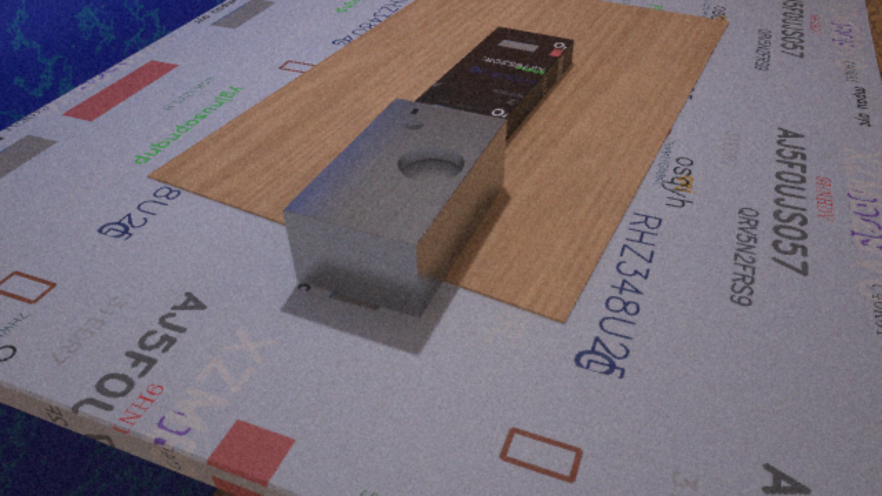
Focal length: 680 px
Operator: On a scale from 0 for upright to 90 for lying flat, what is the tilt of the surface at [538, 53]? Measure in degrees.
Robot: 90 degrees
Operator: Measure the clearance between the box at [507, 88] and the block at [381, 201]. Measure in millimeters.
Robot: 41 mm
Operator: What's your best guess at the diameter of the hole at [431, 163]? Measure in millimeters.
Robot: 48 mm
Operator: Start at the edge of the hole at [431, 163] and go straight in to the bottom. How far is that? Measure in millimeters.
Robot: 11 mm
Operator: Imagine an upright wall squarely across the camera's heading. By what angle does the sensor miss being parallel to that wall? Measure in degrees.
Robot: 40 degrees
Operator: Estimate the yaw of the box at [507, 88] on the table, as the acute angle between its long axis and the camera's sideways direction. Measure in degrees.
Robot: 63 degrees
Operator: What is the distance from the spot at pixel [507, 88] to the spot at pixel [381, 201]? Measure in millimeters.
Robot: 252 mm
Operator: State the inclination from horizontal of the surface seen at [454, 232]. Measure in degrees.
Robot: 90 degrees
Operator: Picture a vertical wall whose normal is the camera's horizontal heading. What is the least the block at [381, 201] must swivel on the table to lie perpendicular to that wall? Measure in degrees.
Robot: 24 degrees
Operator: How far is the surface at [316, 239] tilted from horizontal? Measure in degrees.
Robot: 90 degrees
